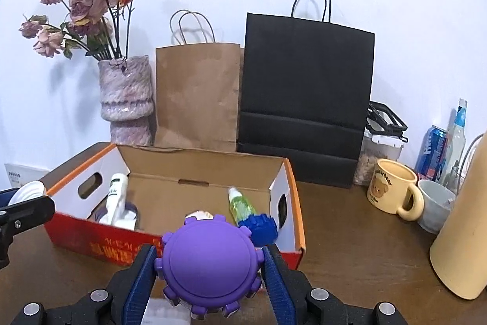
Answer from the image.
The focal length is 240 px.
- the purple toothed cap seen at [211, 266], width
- Somewhere near 5.0cm.
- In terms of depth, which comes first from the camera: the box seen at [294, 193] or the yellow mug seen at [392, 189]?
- The box, by the look of it.
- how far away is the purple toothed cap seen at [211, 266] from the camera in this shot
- About 10.5cm from the camera.
